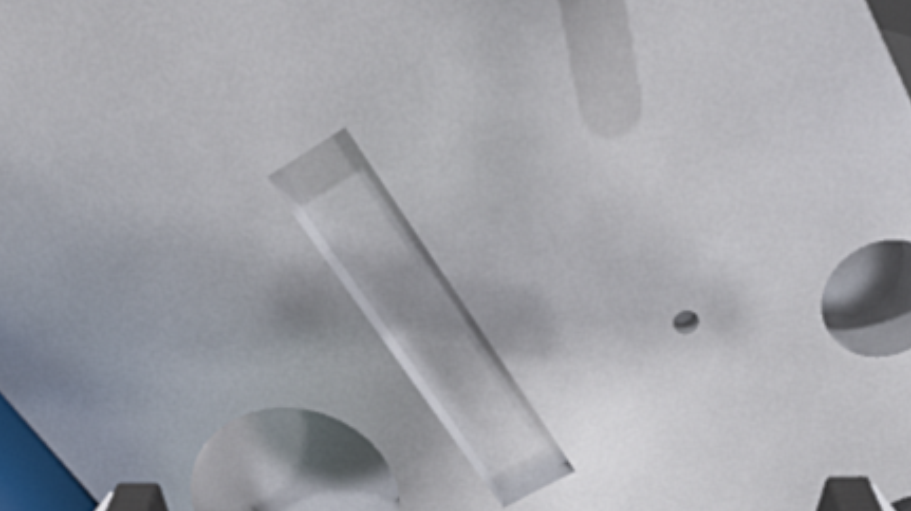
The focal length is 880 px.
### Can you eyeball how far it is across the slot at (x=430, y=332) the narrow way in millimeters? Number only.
16

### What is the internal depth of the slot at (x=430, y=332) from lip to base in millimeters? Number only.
5

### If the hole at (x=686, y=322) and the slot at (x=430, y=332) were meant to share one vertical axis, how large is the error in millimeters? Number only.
45

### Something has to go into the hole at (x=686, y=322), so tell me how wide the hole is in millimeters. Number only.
5

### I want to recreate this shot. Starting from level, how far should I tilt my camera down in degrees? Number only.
71

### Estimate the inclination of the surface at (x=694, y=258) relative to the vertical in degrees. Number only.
90

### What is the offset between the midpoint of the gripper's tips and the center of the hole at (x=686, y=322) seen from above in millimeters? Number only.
35

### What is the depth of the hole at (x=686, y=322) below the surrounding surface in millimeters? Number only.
5

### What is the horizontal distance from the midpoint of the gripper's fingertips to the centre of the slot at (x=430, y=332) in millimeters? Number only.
17

